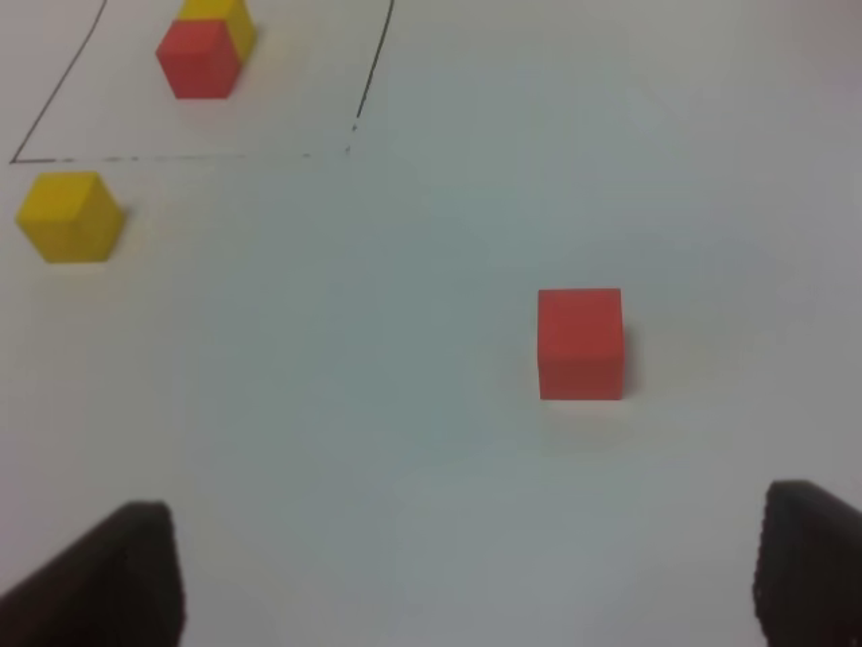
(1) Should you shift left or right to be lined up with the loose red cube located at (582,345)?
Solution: From what I can see, right.
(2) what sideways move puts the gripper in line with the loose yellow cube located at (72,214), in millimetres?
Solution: Best guess: 204 mm left.
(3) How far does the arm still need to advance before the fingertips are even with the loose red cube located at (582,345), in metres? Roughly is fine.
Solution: Roughly 0.25 m.
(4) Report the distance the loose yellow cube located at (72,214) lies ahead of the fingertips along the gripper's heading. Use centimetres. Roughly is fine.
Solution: 38 cm along the approach axis.
